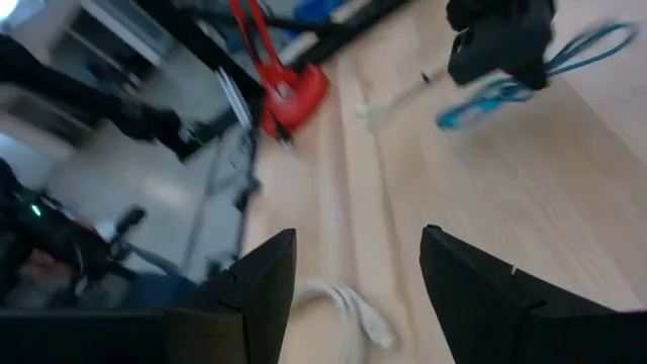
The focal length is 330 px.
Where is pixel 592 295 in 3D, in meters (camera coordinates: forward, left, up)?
(0.204, -0.169, -0.070)

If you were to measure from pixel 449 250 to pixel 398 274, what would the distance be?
22.4cm

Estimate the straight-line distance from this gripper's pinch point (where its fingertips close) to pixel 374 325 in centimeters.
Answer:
19.0

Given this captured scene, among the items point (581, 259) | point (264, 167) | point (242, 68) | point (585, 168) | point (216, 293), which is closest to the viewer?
point (216, 293)

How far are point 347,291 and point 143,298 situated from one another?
3.882ft

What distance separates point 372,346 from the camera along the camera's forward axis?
0.28 metres

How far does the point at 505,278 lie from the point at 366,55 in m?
0.52

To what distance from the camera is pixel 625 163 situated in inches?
9.05

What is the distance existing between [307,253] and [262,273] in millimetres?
319

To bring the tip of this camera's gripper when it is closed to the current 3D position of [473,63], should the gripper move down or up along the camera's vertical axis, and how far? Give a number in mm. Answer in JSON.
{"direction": "up", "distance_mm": 90}

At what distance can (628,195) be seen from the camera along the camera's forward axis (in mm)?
219

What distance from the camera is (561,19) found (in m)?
0.33

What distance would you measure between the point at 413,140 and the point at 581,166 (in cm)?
16.1

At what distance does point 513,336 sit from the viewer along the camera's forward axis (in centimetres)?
6.1

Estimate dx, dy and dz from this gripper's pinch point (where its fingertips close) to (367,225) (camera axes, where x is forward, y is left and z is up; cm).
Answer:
(24.0, -3.5, -2.5)

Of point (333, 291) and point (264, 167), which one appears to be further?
point (264, 167)

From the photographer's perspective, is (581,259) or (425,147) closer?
(581,259)

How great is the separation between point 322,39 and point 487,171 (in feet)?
1.49

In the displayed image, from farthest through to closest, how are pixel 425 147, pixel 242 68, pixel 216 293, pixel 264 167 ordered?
1. pixel 242 68
2. pixel 264 167
3. pixel 425 147
4. pixel 216 293

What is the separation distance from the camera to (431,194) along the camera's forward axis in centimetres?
31.9

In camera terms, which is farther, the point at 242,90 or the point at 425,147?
the point at 242,90

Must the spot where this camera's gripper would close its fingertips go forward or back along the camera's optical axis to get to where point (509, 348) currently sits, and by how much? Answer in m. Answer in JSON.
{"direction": "back", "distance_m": 0.047}

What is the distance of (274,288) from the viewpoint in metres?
0.08

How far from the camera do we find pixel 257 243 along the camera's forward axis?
0.46 meters

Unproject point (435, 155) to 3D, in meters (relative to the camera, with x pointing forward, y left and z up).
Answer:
(0.340, -0.115, 0.031)

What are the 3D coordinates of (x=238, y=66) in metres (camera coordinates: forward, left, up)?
(0.631, 0.167, 0.230)

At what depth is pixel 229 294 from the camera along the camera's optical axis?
0.204 ft
